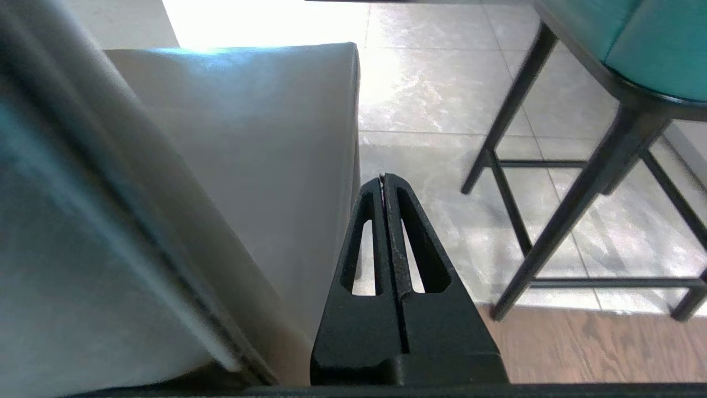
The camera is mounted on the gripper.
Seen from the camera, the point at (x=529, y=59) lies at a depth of 69 centimeters.
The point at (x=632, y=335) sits 77 centimeters from the camera.
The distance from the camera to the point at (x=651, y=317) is 80 centimeters.
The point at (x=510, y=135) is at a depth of 123 centimeters.
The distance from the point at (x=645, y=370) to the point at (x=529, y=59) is 68 centimeters.
